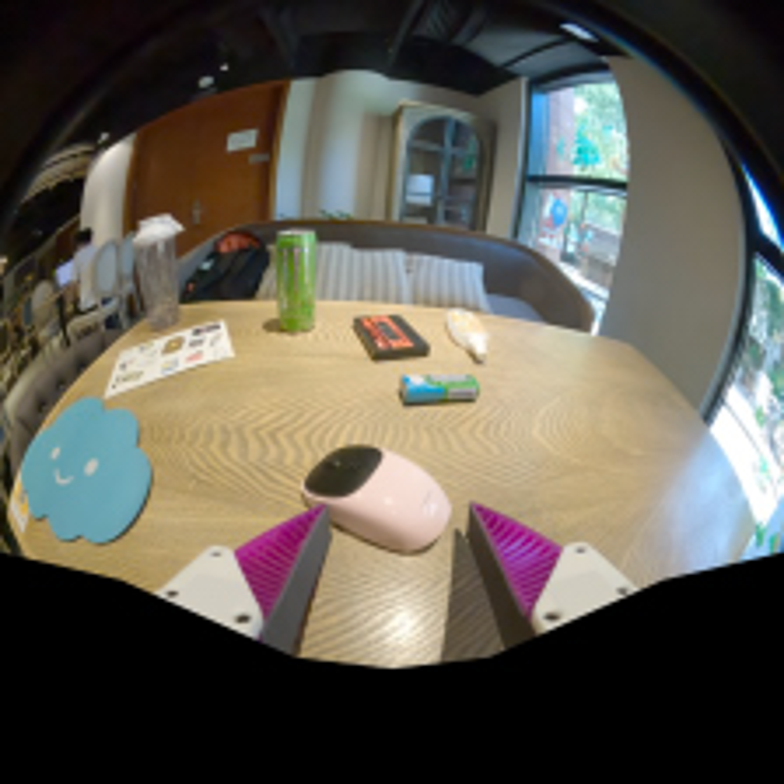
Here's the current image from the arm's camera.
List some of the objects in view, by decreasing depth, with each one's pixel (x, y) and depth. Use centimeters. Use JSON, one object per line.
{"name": "glass door cabinet", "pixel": [442, 159], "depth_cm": 191.7}
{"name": "gray sofa", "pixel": [523, 281], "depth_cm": 134.5}
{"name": "striped cushion", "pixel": [435, 281], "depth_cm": 117.2}
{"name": "black backpack", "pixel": [236, 267], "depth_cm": 115.2}
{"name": "striped cushion", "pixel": [341, 271], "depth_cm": 114.3}
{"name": "black red cassette tape", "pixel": [386, 337], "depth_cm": 41.9}
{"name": "white sticker sheet", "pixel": [204, 344], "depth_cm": 39.6}
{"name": "green can", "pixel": [295, 250], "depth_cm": 37.3}
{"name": "clear plastic bottle", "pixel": [155, 236], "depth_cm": 33.9}
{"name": "blue green battery", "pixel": [418, 390], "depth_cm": 31.6}
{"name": "pink computer mouse", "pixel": [376, 495], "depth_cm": 18.5}

